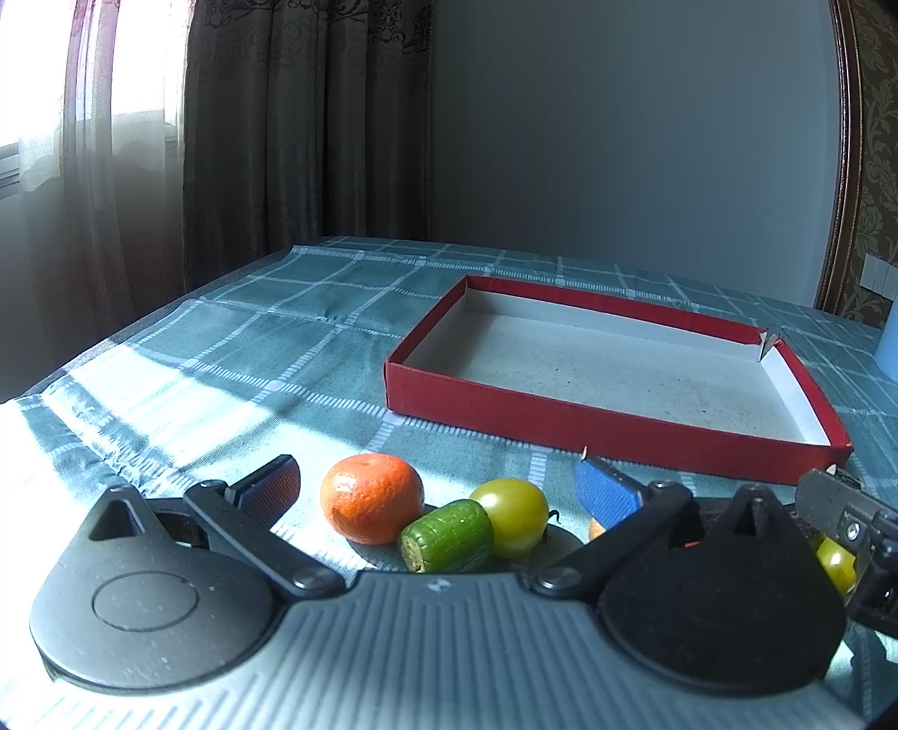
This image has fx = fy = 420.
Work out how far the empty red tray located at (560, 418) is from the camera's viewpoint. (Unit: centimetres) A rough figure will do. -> 21 centimetres
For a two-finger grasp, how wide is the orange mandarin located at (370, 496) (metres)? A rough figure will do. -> 0.04 metres
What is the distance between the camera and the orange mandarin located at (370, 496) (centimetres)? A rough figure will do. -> 15 centimetres
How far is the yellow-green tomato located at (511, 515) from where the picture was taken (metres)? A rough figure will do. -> 0.15 metres
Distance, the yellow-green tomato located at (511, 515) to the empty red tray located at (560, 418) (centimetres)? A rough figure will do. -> 8 centimetres
